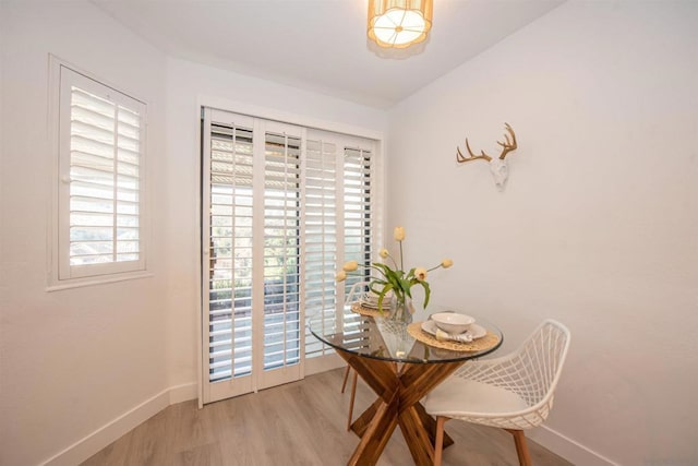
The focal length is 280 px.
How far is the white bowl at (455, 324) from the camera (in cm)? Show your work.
Endpoints: (431, 316), (474, 323)
Physical span ≈ 21.4 cm
Apparent span = sqrt((474 - 431)^2 + (323 - 316)^2) = 44 px
Distance from the camera = focal length * physical span / apparent span = 280 * 21.4 / 44 = 136.2 cm
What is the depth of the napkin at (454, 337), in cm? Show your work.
Endpoints: (435, 334), (473, 338)
Physical span ≈ 17.7 cm
Apparent span = sqrt((473 - 435)^2 + (338 - 334)^2) = 38 px
Distance from the camera = focal length * physical span / apparent span = 280 * 17.7 / 38 = 130.4 cm
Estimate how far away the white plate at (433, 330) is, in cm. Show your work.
Endpoints: (421, 328), (486, 332)
Physical span ≈ 32.8 cm
Apparent span = sqrt((486 - 421)^2 + (332 - 328)^2) = 65 px
Distance from the camera = focal length * physical span / apparent span = 280 * 32.8 / 65 = 141.3 cm
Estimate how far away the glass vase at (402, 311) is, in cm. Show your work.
Endpoints: (401, 297), (401, 323)
Physical span ≈ 15.3 cm
Apparent span = 323 - 297 = 26 px
Distance from the camera = focal length * physical span / apparent span = 280 * 15.3 / 26 = 164.8 cm
